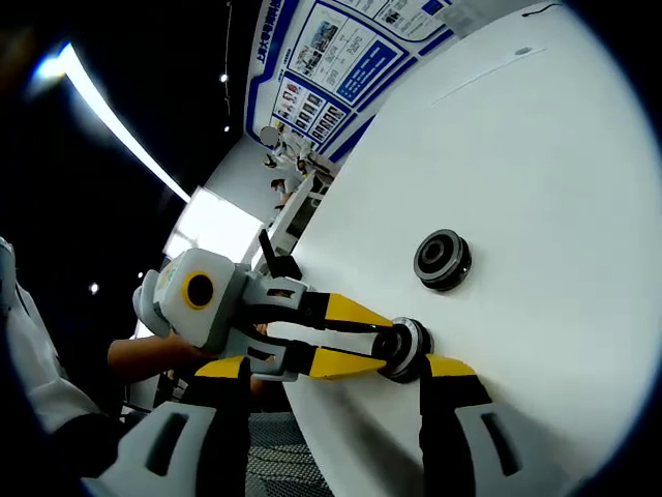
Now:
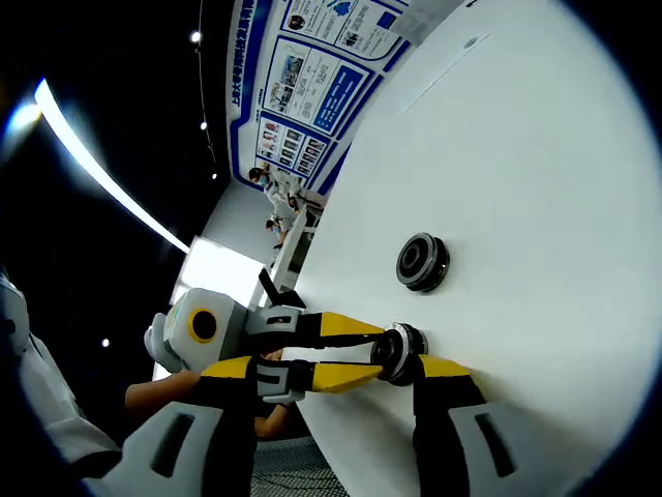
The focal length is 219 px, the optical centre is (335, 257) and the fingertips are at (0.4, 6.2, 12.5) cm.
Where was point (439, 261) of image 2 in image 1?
[461, 264]
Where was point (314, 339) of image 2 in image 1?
[318, 320]
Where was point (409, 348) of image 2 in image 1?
[417, 347]
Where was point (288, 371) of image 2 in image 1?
[285, 350]
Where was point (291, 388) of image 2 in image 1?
[286, 369]
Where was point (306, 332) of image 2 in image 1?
[310, 312]
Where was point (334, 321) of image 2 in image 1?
[342, 305]
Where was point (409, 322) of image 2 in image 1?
[419, 319]
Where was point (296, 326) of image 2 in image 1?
[299, 303]
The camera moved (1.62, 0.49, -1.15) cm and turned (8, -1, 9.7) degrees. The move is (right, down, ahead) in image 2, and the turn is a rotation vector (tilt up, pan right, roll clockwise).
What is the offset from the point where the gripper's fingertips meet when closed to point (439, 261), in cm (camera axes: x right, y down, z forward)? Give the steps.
In image 1: (461, 264)
Lens distortion: too large to triangulate
Depth by eye ≈ 13.4 cm
Right of the camera ≈ 6.9 cm
Down from the camera ≈ 0.3 cm
Offset = (right, down, depth) − fingertips = (6.9, 0.3, 13.4) − (0.4, 6.2, 12.5) = (6.5, -5.9, 0.9) cm
Would closing now pinch that exact spot? no
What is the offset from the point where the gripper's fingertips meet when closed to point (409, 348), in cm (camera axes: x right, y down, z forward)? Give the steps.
In image 1: (417, 347)
Lens distortion: too large to triangulate
Depth by eye ≈ 11.8 cm
Right of the camera ≈ 4.4 cm
Down from the camera ≈ 5.5 cm
Offset = (right, down, depth) − fingertips = (4.4, 5.5, 11.8) − (0.4, 6.2, 12.5) = (4.0, -0.7, -0.7) cm
Would closing now pinch that exact spot? maybe
